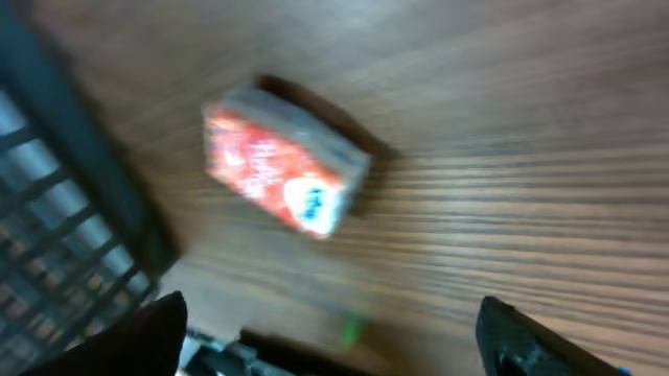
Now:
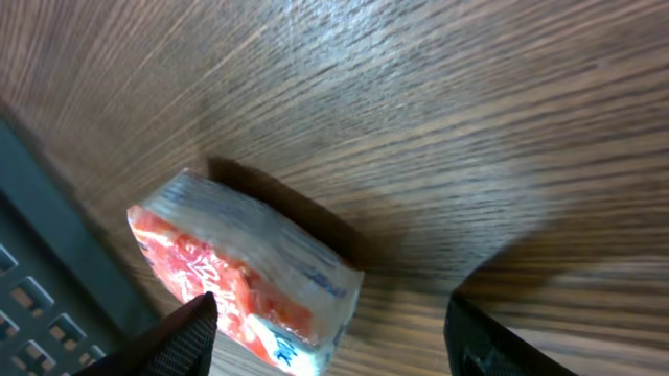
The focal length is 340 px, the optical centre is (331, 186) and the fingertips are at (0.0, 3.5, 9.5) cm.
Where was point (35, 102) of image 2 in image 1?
[81, 26]
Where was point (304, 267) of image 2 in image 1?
[334, 147]
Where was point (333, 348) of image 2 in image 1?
[348, 202]
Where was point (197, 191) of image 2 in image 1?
[255, 96]
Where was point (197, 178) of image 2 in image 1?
[254, 88]
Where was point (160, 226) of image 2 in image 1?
[233, 116]
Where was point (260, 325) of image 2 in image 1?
[297, 187]
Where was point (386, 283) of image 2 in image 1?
[381, 166]
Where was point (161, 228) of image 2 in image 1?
[234, 118]
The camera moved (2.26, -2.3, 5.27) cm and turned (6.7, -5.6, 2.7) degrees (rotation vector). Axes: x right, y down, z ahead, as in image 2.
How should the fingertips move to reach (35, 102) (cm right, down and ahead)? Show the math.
In image 1: (81, 26)
Lens distortion: small
Corrected for the turn = (81, 26) rotated by (-6.7, 5.6, -2.7) degrees = (132, 90)
Shift in x = 132 - 35 = 97 px
Pixels from centre = 132 - 331 = -199 px
Depth = (focal length · move right - pixels from centre · move ahead) / shift = (340 · 2.26 - (-199) · 5.27) / 97 = (768.4 - (-1048.73)) / 97 = 1817.13 / 97 = 18.7 cm
Right of the camera ≈ -16.5 cm
Down from the camera ≈ -4.7 cm
From the fingertips = (right, down, depth) - fingertips = (-16.5, -4.7, 18.7) - (0.0, 3.5, 9.5) = (-16.5, -8.2, 9.2) cm
Would the fingertips close on that exact spot? no
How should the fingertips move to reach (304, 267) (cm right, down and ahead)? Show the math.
In image 1: (334, 147)
Lens distortion: small
Corrected for the turn = (334, 147) rotated by (-6.7, 5.6, -2.7) degrees = (366, 186)
Shift in y = 186 - 267 = -81 px
Pixels from centre = 186 - 186 = 0 px
Depth = (focal length · move down - pixels from centre · move ahead) / shift = (340 · (-2.3) - 0 · 5.27) / (-81) = (-782 - 0) / (-81) = -782 / (-81) = 9.7 cm
Right of the camera = (x - centre x) · depth / focal length = (304 - 331) · 9.7 / 340 = -0.8 cm
Down from the camera = (y - centre y) · depth / focal length = (267 - 186) · 9.7 / 340 = 2.3 cm
From the fingertips = (right, down, depth) - fingertips = (-0.8, 2.3, 9.7) - (0.0, 3.5, 9.5) = (-0.8, -1.2, 0.2) cm
Would the fingertips close on that exact spot? maybe
